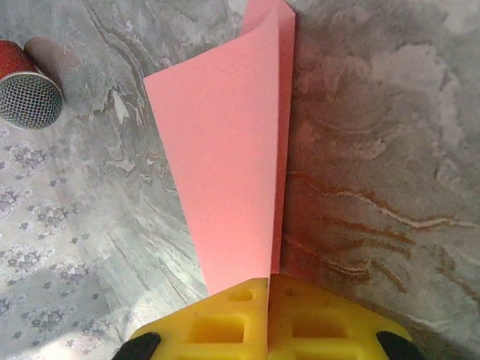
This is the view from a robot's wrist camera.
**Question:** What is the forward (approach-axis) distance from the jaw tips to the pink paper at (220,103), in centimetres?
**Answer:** 2.5 cm

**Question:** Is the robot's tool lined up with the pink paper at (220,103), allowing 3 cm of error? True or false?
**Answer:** false

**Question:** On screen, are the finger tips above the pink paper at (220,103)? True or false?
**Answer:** false

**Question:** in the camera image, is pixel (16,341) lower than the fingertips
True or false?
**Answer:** true

